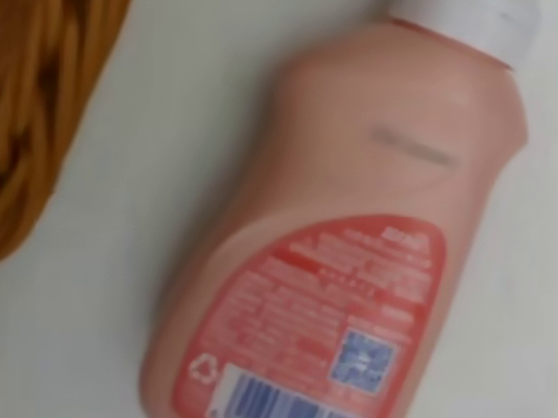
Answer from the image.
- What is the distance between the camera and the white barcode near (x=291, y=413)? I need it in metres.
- 0.185 metres
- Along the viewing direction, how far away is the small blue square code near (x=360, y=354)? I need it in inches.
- 7.2 inches
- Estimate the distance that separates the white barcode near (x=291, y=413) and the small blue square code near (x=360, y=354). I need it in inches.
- 0.7 inches
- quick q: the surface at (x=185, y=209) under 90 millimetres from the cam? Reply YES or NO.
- NO
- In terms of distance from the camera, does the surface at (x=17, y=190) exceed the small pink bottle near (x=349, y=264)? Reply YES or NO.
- NO
